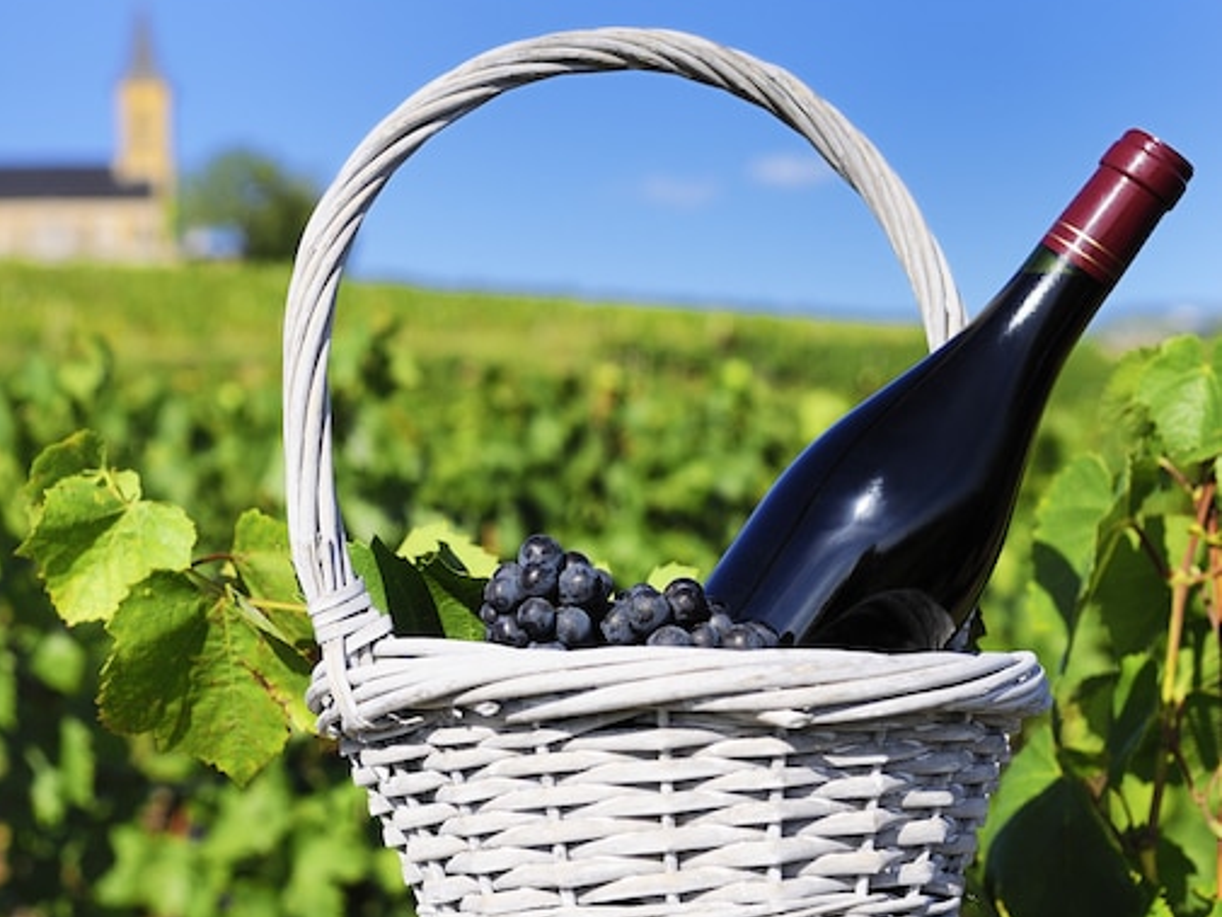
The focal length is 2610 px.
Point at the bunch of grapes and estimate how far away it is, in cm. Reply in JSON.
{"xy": [598, 608], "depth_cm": 98.9}
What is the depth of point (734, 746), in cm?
98.2
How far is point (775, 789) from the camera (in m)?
0.982
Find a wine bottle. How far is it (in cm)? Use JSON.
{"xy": [942, 446], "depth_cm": 99.7}
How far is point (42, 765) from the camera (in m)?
1.091
